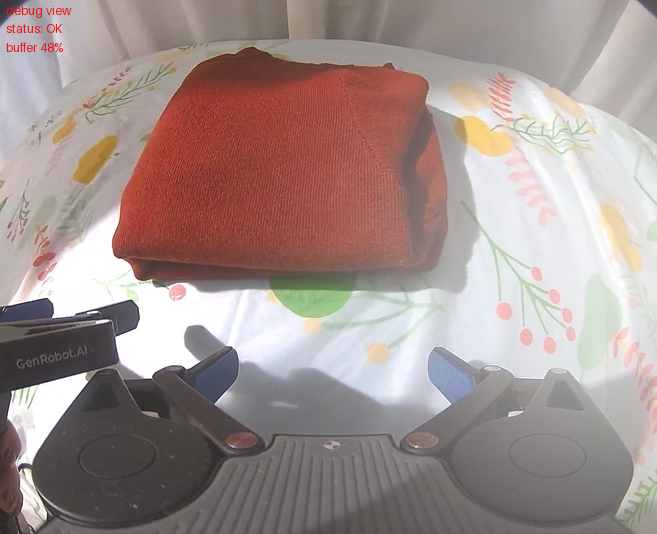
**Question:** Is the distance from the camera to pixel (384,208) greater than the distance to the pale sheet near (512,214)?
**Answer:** no

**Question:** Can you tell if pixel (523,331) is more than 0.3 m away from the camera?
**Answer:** no

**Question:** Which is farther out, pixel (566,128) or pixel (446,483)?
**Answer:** pixel (566,128)

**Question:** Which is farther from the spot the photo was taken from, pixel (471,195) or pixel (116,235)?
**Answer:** pixel (471,195)

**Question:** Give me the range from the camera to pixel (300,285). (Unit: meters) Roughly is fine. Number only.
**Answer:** 0.21

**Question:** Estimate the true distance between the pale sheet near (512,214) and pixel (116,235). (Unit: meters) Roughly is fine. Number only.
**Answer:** 0.31

